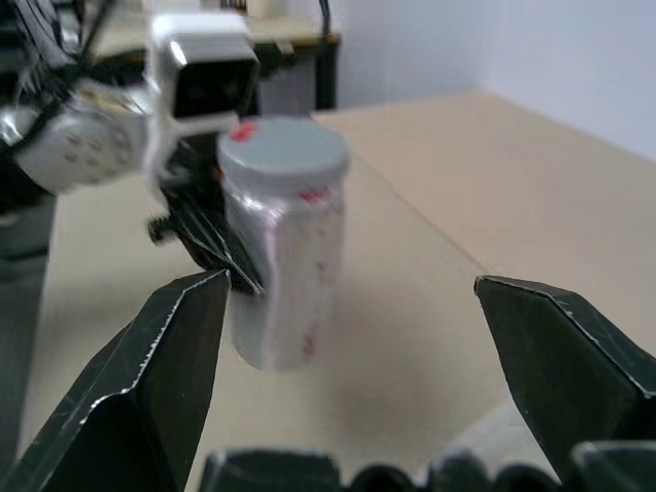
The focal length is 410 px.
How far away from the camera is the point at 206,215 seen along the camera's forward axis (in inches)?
7.58

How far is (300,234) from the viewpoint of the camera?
0.16m

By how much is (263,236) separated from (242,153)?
0.04 metres

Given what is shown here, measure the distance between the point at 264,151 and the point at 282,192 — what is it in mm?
24

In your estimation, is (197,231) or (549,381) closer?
(549,381)

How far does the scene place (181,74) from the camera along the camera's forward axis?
17.5cm

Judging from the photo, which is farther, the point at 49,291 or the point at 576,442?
the point at 49,291

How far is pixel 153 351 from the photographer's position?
0.06m

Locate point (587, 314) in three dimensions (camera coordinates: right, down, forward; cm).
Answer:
(4.7, 1.2, 7.0)

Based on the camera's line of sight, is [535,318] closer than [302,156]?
Yes

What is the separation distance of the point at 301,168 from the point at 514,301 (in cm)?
9.2

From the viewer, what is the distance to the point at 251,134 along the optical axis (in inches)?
7.17

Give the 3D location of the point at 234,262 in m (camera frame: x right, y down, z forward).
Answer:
(-0.038, 0.008, 0.176)

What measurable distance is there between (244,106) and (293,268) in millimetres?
94

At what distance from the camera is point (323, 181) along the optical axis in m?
0.16

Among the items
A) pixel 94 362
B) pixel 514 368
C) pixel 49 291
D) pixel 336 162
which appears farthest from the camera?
pixel 49 291

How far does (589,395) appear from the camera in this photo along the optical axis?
0.211ft

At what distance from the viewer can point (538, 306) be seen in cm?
7.7

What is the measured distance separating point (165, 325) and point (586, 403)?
7.1 centimetres

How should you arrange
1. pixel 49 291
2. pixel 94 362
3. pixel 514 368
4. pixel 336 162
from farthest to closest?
pixel 49 291
pixel 336 162
pixel 514 368
pixel 94 362

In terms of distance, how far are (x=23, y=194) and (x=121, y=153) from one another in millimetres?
75

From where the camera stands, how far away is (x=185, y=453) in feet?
0.23

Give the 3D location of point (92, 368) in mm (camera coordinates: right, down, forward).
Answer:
(-34, 19, 60)
